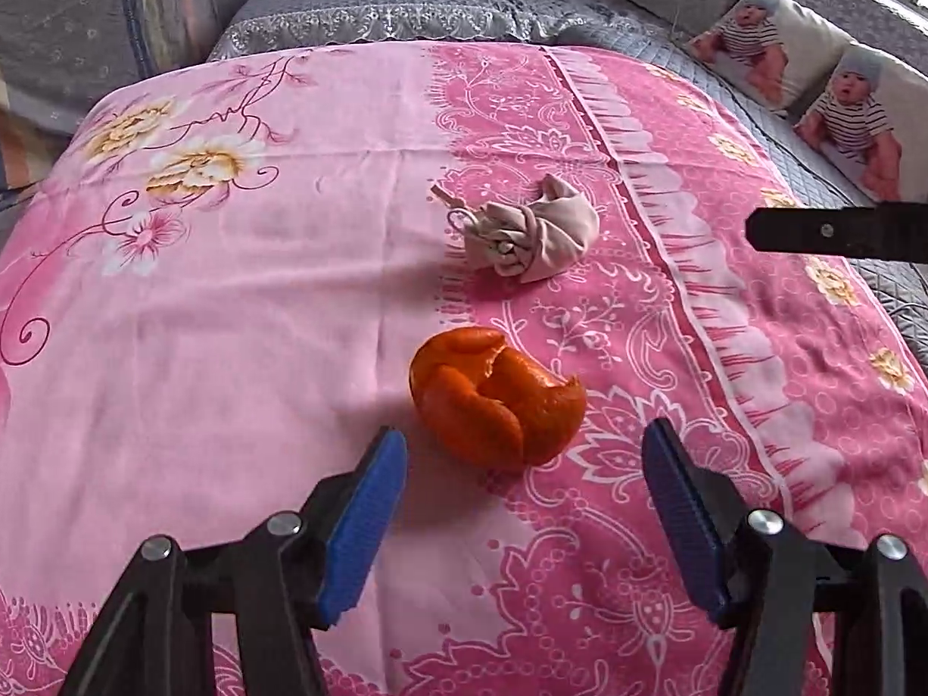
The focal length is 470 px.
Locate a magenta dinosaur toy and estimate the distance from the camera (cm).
not in frame
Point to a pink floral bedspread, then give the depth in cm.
x=220, y=331, 19.1 centimetres
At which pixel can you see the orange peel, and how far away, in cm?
x=496, y=401, 15.5 centimetres
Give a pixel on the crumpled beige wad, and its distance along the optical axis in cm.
x=531, y=238, 23.2 centimetres
